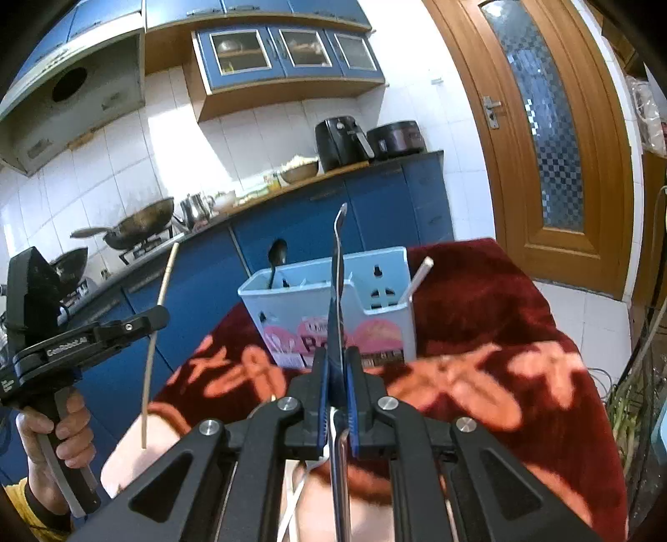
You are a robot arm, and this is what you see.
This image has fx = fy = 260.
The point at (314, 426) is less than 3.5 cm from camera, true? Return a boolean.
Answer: False
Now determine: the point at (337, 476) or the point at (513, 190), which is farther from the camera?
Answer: The point at (513, 190).
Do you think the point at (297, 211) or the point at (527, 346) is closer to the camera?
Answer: The point at (527, 346).
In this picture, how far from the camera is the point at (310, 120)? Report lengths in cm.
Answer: About 128.9 cm.
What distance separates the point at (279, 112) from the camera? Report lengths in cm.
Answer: About 116.9 cm.
